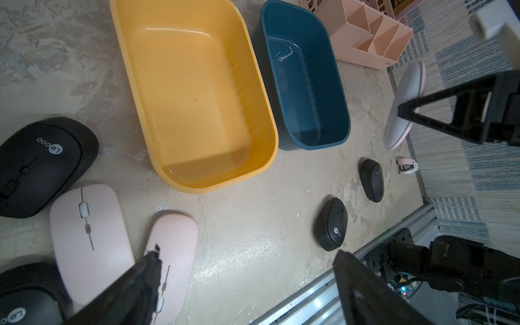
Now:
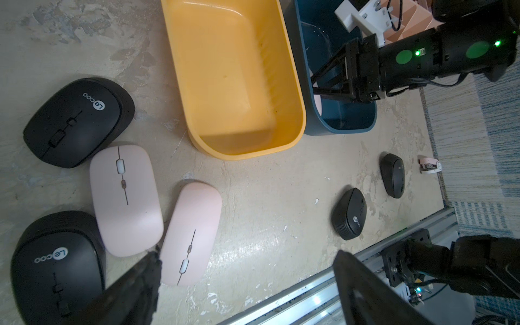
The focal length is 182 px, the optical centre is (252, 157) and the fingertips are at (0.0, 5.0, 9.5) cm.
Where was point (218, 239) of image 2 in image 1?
[197, 269]
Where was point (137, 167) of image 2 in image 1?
[103, 208]
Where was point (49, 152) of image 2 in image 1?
[2, 204]
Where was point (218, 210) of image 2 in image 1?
[195, 240]
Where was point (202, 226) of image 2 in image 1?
[177, 259]
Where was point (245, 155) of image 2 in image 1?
[219, 185]
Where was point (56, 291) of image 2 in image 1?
out of view
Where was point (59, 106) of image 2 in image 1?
[10, 154]
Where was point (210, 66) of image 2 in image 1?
[179, 91]
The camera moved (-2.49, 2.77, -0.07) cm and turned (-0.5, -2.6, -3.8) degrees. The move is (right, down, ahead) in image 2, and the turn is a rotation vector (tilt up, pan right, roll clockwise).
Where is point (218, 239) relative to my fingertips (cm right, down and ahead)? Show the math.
Same point in image 1: (197, 269)
Lens distortion: small, but non-square pixels can throw off triangulation
Estimated depth: about 24.3 cm
Right of the camera: about -4.5 cm
Down from the camera: about 10.3 cm
From the fingertips = (right, down, depth) - fingertips = (-4.5, 10.3, 24.3) - (0.0, 5.0, 9.5) = (-4.5, 5.3, 14.8) cm
Would closing now pinch that exact spot? no
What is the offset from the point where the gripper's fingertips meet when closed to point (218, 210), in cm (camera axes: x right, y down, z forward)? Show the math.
Same point in image 1: (195, 240)
Lens distortion: small
Without the rotation = (195, 240) rotated by (0.5, 2.6, 3.8) degrees = (199, 233)
Disparity in y = 233 - 210 = 23 px
Pixels from centre = 233 - 157 = 76 px
Depth = (focal length * move down - pixels from centre * move ahead) / disparity = (182 * 2.77 - 76 * (-0.07)) / 23 = (504.14 - (-5.32)) / 23 = 509.46 / 23 = 22.2 cm
Right of the camera: about -4.1 cm
Down from the camera: about 6.0 cm
From the fingertips = (right, down, depth) - fingertips = (-4.1, 6.0, 22.2) - (0.0, 5.0, 9.5) = (-4.1, 1.0, 12.7) cm
Would closing now pinch that exact spot? no
